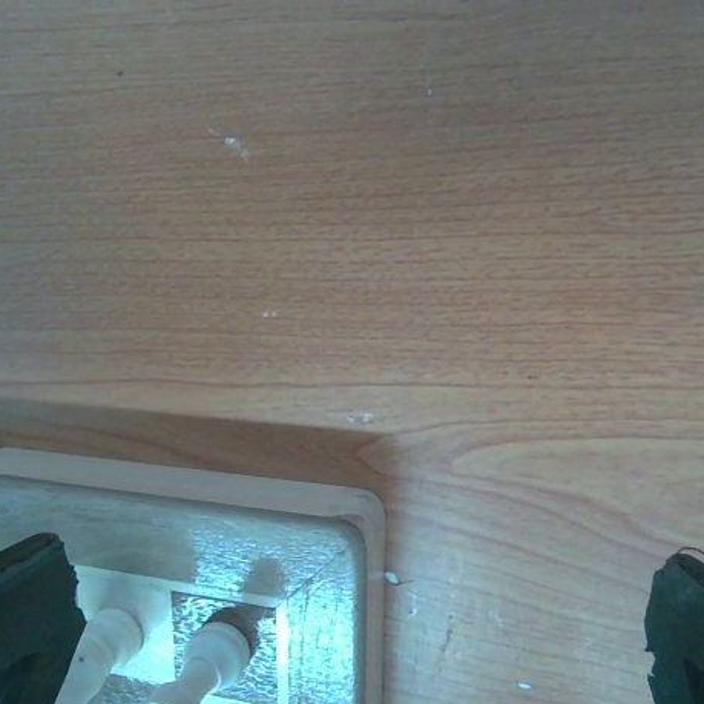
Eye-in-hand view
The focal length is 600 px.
**Question:** Is the lightly sheened wood-grain board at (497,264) leftward or rightward of the gripper?
**Answer:** right

**Question:** Determine if the end effector, advanced 30mm along its pointing direction, would still be short of the lightly sheened wood-grain board. Yes or no?
**Answer:** Yes.

**Question:** As the gripper's camera sees it, which way, up or down, to aim at the lightly sheened wood-grain board?
**Answer:** up

